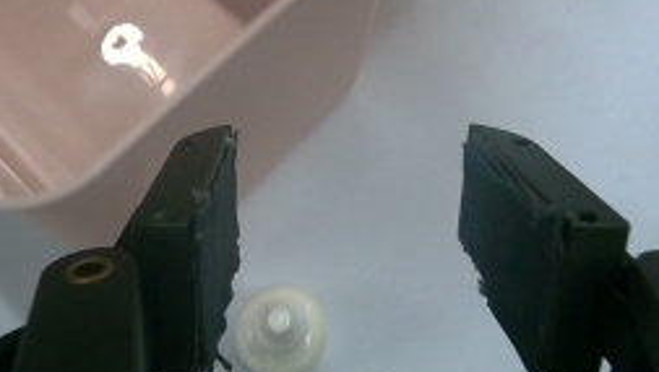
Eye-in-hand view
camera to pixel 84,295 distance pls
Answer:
The camera is 6.3 cm from pixel 84,295.
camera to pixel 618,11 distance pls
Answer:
The camera is 30.1 cm from pixel 618,11.
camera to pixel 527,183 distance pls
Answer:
The camera is 8.2 cm from pixel 527,183.
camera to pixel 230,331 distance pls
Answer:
The camera is 23.7 cm from pixel 230,331.
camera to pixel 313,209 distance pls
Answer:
The camera is 25.5 cm from pixel 313,209.
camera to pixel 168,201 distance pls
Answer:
The camera is 7.8 cm from pixel 168,201.
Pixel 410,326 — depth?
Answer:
Approximately 24.3 cm.
